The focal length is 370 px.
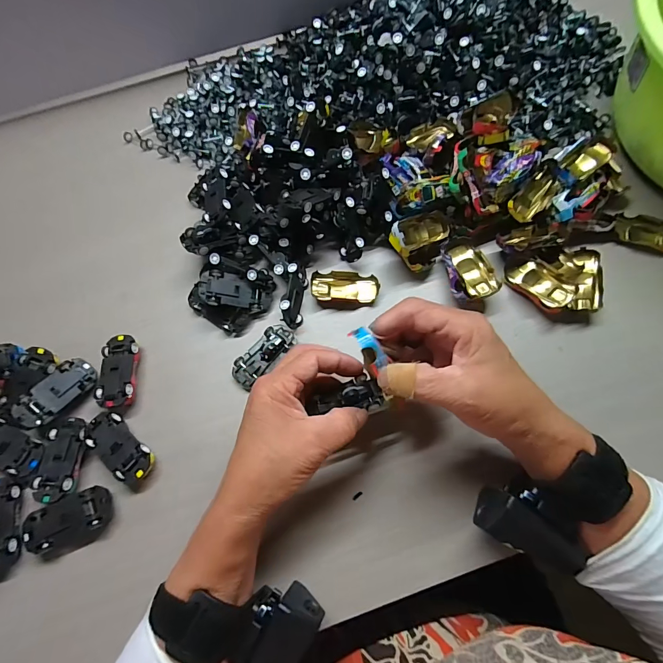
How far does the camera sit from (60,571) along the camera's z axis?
29.0 cm

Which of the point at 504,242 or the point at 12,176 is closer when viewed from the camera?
the point at 504,242

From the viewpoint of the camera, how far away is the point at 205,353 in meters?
0.34

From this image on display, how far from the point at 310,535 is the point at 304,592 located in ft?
0.13

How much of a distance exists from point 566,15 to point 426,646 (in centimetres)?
68.4

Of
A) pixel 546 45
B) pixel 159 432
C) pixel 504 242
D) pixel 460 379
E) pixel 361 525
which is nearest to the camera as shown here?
pixel 460 379

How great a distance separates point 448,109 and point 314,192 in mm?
197

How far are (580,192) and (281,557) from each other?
406mm

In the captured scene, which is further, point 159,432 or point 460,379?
point 159,432

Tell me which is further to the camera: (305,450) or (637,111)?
(637,111)

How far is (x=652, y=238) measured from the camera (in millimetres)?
370

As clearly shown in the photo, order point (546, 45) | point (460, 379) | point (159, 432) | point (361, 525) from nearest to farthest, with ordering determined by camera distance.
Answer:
point (460, 379)
point (361, 525)
point (159, 432)
point (546, 45)

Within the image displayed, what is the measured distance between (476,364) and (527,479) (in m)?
0.11

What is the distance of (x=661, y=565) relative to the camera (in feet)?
0.74

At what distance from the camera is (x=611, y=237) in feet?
1.21

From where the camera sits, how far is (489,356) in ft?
0.75

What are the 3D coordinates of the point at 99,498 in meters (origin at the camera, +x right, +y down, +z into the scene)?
(-0.181, 0.131, 0.290)

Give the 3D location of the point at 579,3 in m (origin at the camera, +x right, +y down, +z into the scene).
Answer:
(0.370, -0.488, 0.554)

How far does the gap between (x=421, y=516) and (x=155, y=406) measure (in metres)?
0.24

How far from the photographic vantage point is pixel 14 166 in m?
0.45

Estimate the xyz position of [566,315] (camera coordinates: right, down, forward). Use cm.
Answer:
(21.6, -1.5, 34.2)

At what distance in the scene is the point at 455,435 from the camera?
306 millimetres

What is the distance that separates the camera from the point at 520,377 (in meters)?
0.23
